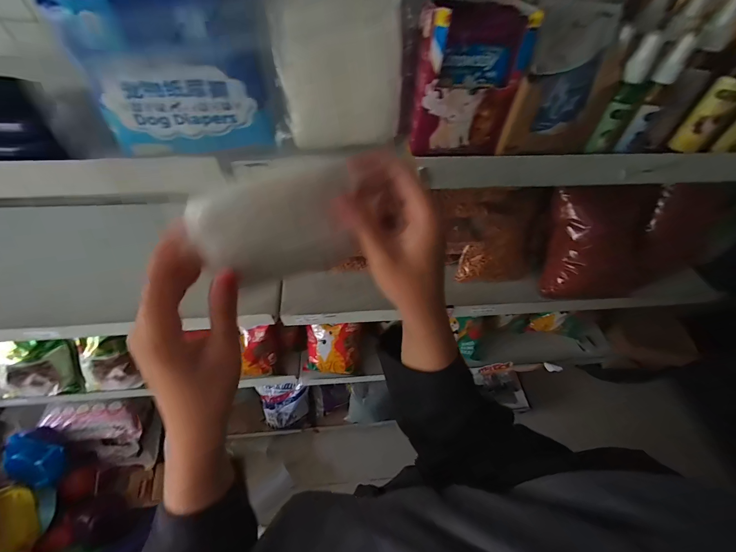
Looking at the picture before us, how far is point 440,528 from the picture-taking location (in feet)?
0.773

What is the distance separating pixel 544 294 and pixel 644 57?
1.284 ft

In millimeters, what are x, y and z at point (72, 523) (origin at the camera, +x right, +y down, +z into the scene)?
(-849, 712, 890)

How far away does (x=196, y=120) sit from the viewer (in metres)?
0.293

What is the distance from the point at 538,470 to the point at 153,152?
49.6cm

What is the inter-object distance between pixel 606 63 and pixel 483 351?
0.789m

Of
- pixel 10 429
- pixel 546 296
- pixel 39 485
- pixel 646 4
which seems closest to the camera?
pixel 646 4

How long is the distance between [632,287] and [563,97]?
1.960 feet

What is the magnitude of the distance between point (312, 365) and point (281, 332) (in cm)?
11.2

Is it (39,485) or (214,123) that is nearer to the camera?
(214,123)

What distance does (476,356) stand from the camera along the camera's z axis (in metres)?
0.850

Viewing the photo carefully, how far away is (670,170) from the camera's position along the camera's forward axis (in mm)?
502

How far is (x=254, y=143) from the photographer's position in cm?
32.7

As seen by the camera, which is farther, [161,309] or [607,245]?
[607,245]

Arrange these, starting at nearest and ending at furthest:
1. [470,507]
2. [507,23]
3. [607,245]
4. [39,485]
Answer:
[470,507], [507,23], [607,245], [39,485]

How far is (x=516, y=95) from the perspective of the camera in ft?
0.953

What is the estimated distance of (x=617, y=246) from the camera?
63.8 cm

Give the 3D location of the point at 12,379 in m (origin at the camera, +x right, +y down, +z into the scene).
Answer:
(-0.780, 0.228, 0.681)

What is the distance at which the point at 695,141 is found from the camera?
32.8 cm

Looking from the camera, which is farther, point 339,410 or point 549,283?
point 339,410

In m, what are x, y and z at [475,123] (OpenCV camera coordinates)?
(0.108, -0.153, 0.312)

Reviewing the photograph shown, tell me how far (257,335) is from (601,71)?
0.695 m

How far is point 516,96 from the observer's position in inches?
11.48
